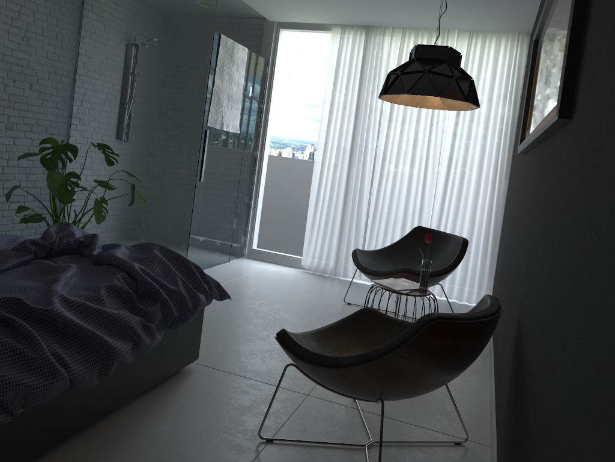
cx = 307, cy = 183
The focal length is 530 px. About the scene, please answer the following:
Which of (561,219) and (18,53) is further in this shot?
(18,53)

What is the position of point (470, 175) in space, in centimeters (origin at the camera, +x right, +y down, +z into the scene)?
(150, -7, 487)

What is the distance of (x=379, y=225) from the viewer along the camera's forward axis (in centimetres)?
514

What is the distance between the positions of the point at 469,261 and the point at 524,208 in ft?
8.05

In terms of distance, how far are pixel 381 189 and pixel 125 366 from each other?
338 centimetres

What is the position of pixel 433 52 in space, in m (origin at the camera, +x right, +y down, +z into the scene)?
(0.73, -0.76, 3.07)

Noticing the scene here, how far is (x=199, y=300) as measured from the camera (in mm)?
2352

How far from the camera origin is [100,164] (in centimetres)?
483

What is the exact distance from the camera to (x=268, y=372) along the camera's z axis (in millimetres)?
2804

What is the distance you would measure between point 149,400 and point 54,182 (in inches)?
77.3

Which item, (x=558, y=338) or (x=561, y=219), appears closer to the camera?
(x=558, y=338)

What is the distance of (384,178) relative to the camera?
517cm

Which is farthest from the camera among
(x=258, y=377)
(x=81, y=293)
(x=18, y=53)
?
(x=18, y=53)

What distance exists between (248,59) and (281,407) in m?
3.53

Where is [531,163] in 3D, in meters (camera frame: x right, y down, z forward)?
(1.06, -0.09, 2.51)

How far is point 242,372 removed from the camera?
109 inches

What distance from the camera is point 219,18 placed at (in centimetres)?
585

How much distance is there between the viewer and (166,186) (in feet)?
15.1

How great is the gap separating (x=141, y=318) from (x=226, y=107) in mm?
3054

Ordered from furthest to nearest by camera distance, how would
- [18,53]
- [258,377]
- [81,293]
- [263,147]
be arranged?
[263,147] → [18,53] → [258,377] → [81,293]

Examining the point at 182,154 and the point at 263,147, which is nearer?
the point at 182,154

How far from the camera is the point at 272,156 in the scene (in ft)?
18.5

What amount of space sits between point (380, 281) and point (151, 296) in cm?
158
